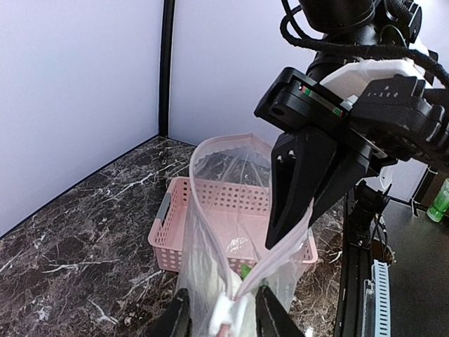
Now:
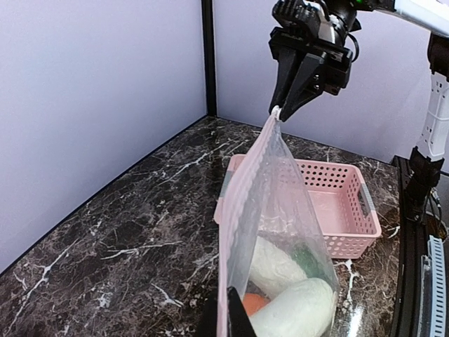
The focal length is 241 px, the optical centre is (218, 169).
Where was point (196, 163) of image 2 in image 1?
[141, 182]
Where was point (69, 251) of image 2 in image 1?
[12, 263]
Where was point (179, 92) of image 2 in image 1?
[131, 110]
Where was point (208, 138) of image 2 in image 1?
[155, 158]
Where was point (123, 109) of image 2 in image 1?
[73, 124]
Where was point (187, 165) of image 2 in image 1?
[132, 184]
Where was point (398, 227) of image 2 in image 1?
[340, 252]
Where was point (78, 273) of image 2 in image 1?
[20, 285]
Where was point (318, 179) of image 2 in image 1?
[260, 204]
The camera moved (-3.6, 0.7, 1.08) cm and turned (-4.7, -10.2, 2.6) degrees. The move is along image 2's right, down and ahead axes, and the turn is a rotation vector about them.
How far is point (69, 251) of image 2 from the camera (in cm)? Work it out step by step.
Same point in image 1: (12, 263)
Lens distortion: too large to triangulate
Depth ~ 42.4 cm
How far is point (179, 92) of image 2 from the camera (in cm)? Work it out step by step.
Same point in image 1: (131, 110)
Lens distortion: too large to triangulate
Depth ~ 79.0 cm
